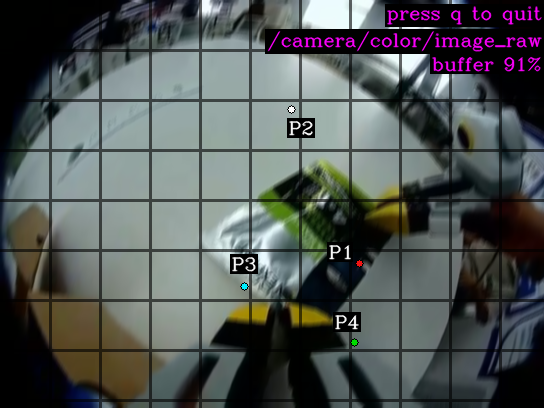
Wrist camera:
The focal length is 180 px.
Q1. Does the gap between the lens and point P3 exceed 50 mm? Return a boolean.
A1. true

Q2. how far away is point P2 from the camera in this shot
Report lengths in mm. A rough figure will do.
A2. 235 mm.

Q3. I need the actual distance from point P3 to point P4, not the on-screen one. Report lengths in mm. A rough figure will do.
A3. It's about 115 mm.

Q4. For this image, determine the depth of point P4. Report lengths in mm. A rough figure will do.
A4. Maybe 127 mm.

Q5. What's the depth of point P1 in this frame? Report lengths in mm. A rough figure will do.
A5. Estimated at 157 mm.

